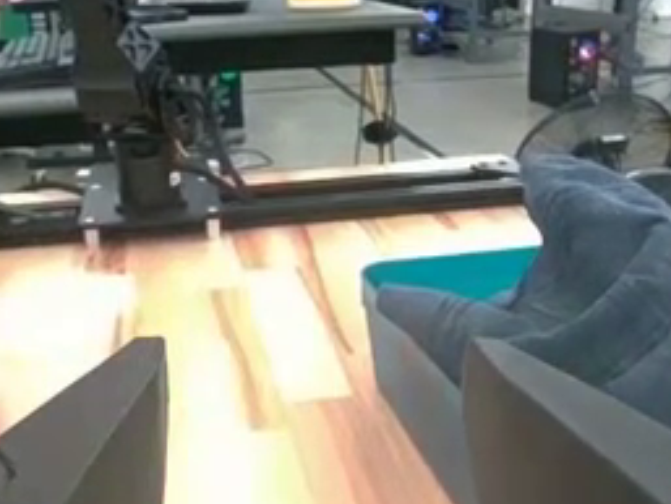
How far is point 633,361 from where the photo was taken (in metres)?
0.357

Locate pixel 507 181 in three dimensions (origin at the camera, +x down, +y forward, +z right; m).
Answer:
(-0.070, 0.856, 0.167)

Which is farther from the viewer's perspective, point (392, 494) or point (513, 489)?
point (392, 494)

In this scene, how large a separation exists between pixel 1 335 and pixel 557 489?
0.545m

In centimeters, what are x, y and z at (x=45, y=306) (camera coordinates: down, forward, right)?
(4.1, 61.2, -21.7)

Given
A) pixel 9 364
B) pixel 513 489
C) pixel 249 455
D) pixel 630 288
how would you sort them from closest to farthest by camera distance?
pixel 513 489, pixel 630 288, pixel 249 455, pixel 9 364

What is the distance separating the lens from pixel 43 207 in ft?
2.576

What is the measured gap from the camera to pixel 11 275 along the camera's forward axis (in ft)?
2.192

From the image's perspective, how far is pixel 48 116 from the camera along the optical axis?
3.446 ft

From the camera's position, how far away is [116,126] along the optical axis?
0.713 m

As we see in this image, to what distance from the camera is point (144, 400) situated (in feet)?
0.276

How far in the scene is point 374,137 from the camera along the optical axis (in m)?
1.543

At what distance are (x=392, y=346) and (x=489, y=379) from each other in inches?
13.37

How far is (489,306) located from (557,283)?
4.6 centimetres

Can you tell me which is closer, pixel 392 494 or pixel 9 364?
pixel 392 494

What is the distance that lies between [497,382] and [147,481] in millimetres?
39

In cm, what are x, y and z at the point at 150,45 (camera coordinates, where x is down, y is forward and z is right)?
(-17.3, 69.3, -15.7)

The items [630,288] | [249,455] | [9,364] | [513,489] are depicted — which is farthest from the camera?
[9,364]

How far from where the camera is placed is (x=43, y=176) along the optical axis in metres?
0.920

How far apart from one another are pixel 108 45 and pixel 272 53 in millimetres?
464

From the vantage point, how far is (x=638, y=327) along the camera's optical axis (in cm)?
36.1

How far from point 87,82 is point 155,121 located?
0.070 metres

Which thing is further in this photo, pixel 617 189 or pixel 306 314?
pixel 306 314
